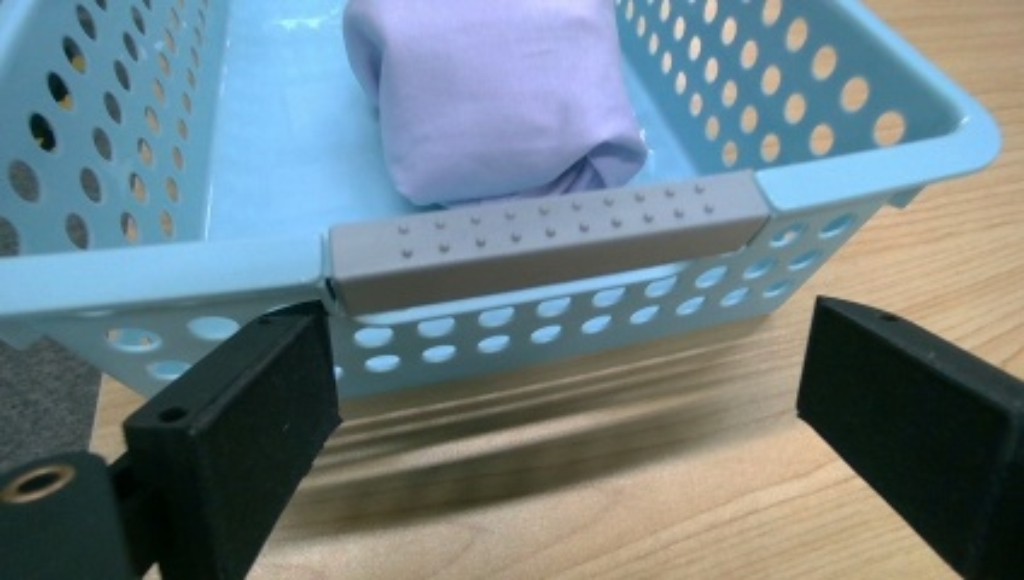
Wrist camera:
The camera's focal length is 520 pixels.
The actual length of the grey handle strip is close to 8 centimeters.
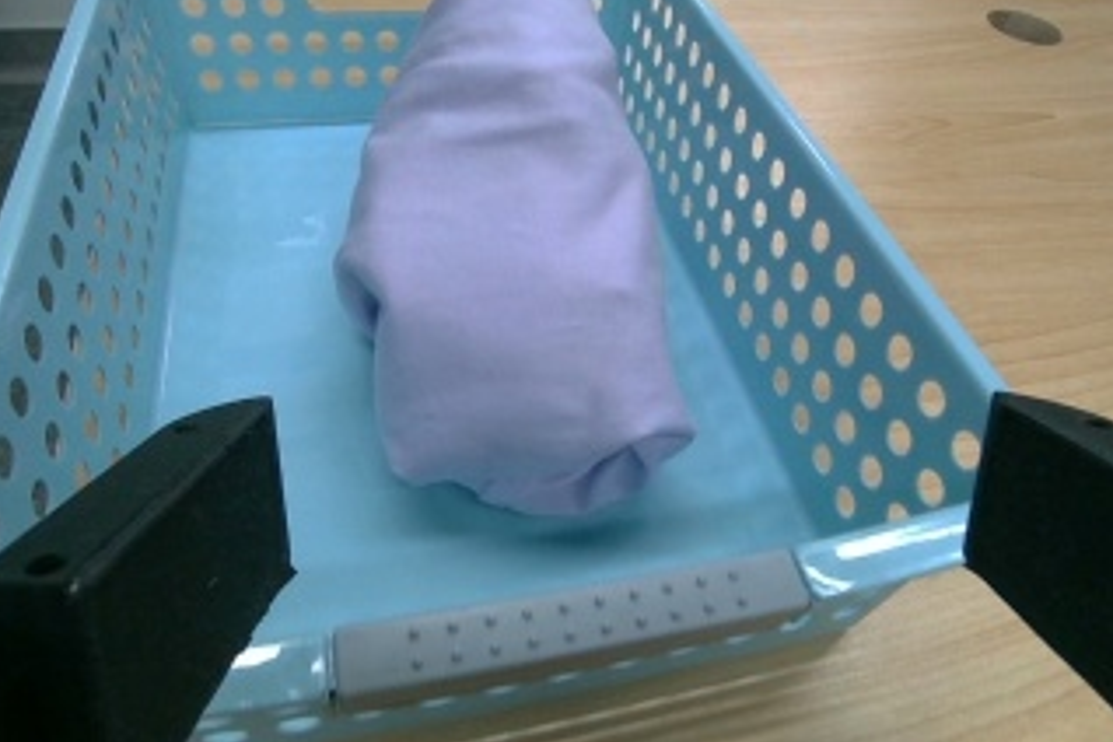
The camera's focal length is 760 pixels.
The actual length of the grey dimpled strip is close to 8 centimeters.
